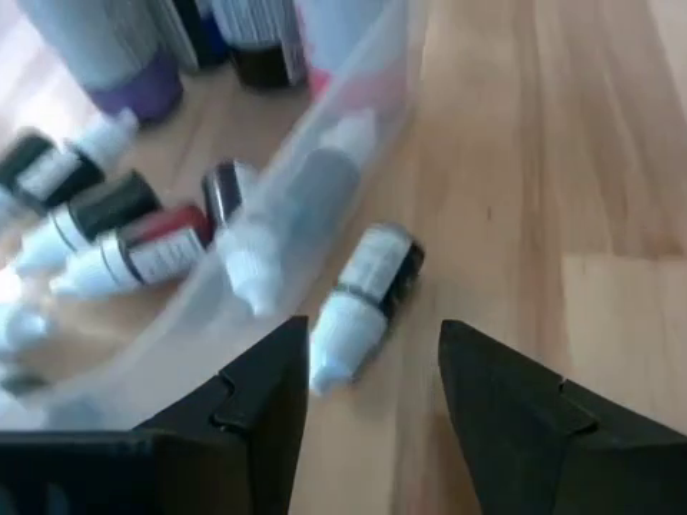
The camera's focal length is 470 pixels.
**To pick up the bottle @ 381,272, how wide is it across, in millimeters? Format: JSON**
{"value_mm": 18}

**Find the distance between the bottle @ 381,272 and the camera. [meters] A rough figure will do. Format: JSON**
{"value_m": 0.13}

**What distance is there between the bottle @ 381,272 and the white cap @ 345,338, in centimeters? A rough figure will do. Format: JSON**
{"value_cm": 2}

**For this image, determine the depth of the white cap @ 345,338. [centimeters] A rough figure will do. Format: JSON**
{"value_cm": 12}

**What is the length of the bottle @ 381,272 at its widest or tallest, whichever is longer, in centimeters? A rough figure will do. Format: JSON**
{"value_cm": 5}

